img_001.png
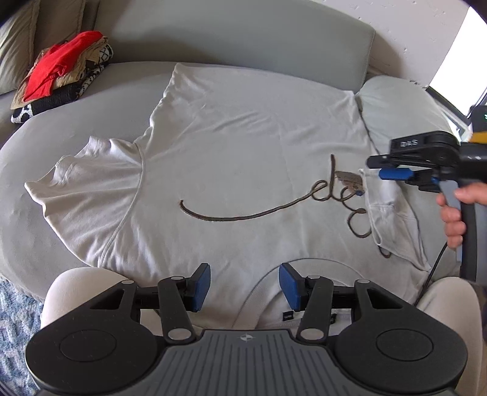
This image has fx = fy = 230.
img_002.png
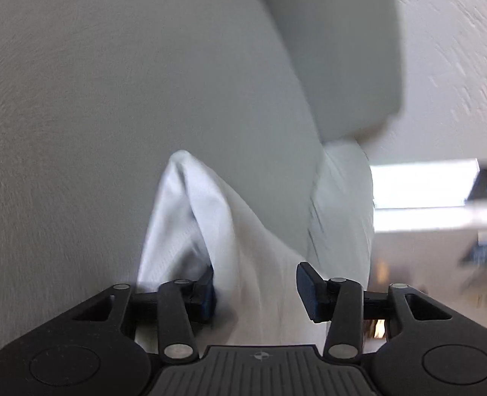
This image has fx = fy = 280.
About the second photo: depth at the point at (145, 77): 5 in
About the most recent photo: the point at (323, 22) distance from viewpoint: 15 in
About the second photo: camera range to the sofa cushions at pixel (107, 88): 4 in
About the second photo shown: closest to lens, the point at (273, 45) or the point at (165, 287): the point at (165, 287)
